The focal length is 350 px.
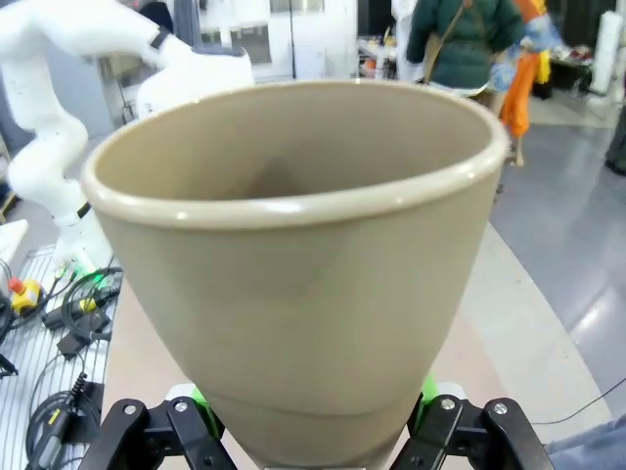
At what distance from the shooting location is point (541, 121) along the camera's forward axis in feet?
10.804

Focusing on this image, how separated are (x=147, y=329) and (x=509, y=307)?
1.620m

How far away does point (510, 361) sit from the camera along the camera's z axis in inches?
52.98

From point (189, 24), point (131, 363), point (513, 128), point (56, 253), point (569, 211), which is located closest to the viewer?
point (131, 363)

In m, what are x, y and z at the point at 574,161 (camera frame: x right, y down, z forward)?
(2.489, -0.825, 2.666)

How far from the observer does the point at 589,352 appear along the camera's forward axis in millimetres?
1314

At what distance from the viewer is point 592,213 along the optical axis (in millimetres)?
2091

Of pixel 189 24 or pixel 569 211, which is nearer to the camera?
pixel 569 211

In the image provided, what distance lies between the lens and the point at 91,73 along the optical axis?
2878mm

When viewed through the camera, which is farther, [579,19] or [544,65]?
[579,19]

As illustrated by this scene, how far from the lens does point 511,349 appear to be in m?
1.395

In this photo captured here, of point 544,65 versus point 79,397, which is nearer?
point 79,397

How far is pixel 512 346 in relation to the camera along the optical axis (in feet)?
4.605

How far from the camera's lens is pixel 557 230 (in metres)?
1.968

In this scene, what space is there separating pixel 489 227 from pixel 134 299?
6.593 feet

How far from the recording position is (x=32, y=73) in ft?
1.579

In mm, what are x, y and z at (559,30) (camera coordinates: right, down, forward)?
(3694, -3254, 3653)

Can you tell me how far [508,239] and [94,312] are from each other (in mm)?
2082

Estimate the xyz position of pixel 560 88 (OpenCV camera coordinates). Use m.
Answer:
(3.713, -2.389, 4.020)

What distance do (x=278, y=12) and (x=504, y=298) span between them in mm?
3484

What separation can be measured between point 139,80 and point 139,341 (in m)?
3.901

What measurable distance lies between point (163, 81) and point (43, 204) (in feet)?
1.659

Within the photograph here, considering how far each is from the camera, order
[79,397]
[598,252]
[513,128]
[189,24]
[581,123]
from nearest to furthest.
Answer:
[79,397]
[598,252]
[513,128]
[189,24]
[581,123]
